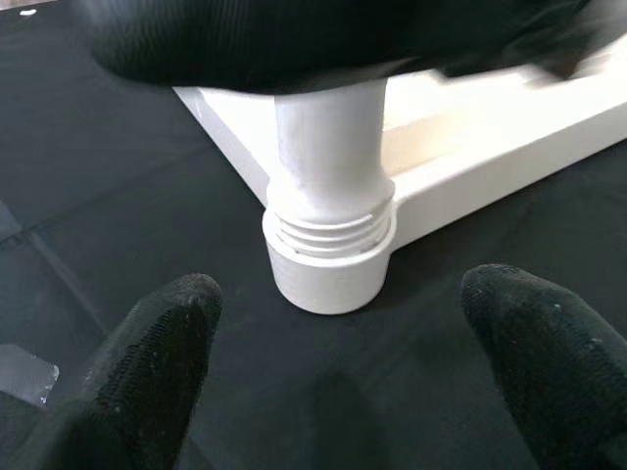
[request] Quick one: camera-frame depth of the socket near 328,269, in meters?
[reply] I'd say 0.154 m.
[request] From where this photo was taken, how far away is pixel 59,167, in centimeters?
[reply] Its depth is about 26.4 cm.
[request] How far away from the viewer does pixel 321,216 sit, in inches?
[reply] That's 5.5 in.
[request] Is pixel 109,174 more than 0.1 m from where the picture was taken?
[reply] yes
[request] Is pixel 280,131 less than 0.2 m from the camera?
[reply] yes
